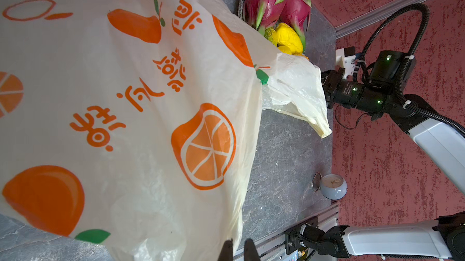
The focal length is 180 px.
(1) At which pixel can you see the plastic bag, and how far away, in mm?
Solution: (126, 115), 136 mm
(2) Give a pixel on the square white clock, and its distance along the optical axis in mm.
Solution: No square white clock visible.
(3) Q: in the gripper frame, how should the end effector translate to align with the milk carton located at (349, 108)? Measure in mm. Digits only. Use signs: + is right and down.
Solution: Milk carton not found.
